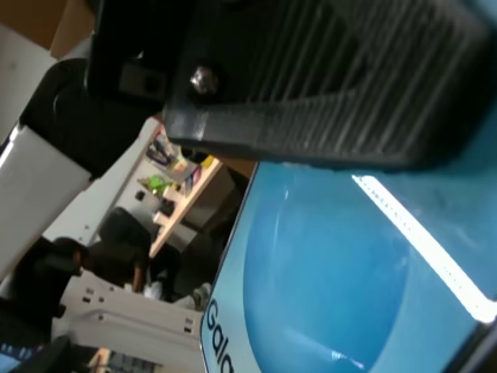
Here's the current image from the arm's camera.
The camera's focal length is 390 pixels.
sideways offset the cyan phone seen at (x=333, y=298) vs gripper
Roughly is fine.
From here, 2cm to the right.
